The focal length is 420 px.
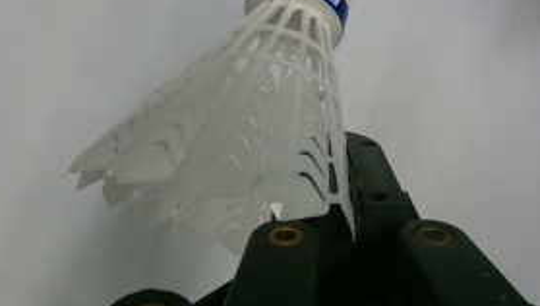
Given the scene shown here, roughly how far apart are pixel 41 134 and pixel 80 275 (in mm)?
79

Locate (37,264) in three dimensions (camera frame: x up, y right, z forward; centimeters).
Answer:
(-5.8, -12.1, 22.6)

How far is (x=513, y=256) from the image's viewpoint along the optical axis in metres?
0.227

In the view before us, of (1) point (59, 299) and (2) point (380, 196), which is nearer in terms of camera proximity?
(2) point (380, 196)

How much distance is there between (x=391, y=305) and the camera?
80mm

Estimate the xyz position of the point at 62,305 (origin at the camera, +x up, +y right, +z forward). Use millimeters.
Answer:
(-79, -107, 223)

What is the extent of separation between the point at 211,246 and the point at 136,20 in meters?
0.135

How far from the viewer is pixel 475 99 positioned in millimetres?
239

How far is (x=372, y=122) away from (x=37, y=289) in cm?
20.0

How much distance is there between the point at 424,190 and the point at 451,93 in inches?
2.34

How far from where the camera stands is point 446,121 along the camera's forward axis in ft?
0.778

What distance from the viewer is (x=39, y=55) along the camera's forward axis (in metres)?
0.242

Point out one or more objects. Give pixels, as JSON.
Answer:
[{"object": "white plastic shuttlecock", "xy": [264, 117]}]

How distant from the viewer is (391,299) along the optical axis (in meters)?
0.080

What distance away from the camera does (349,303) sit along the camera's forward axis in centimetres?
8.2

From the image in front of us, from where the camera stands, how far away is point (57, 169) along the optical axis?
233 millimetres

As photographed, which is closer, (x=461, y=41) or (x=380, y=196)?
(x=380, y=196)
